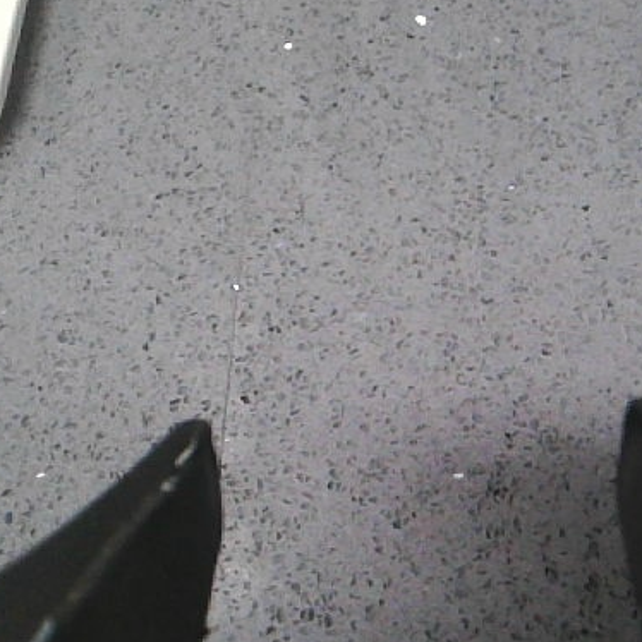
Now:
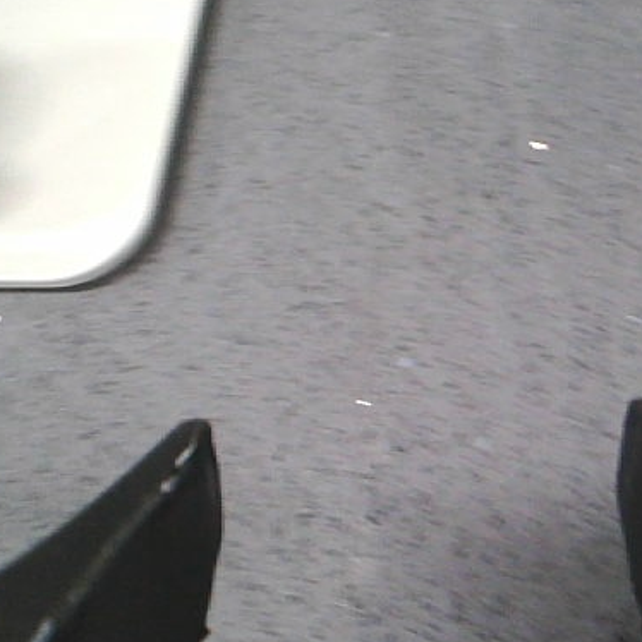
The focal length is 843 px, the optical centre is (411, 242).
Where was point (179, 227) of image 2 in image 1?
[32, 117]
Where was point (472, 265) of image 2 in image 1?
[350, 143]
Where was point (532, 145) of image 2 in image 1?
[413, 18]
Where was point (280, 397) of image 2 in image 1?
[149, 285]
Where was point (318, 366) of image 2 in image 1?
[188, 252]
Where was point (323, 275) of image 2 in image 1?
[192, 160]
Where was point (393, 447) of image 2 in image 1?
[268, 327]
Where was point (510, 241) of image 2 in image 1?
[389, 117]
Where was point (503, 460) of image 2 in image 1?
[381, 335]
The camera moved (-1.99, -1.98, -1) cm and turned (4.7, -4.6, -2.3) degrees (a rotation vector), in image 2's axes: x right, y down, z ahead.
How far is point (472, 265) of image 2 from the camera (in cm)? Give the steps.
Match in image 1: (350, 143)
Lens distortion: small
Without the rotation = (350, 143) rotated by (-4.7, 4.6, 2.3) degrees = (421, 212)
Shift in y = 212 − 265 = -53 px
Pixels from centre = 212 − 242 = -30 px
Depth = (focal length × move down − pixels from centre × move ahead) ÷ shift = (843 × (-1.98) − (-30) × (-1)) ÷ (-53) = (-1669.14 − 30) ÷ (-53) = -1699.14 ÷ (-53) = 32.1 cm
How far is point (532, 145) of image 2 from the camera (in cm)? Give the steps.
Match in image 1: (413, 18)
Lens distortion: small
Without the rotation = (413, 18) rotated by (-4.7, 4.6, 2.3) degrees = (488, 92)
Shift in y = 92 − 145 = -53 px
Pixels from centre = 92 − 242 = -150 px
Depth = (focal length × move down − pixels from centre × move ahead) ÷ shift = (843 × (-1.98) − (-150) × (-1)) ÷ (-53) = (-1669.14 − 150) ÷ (-53) = -1819.14 ÷ (-53) = 34.3 cm
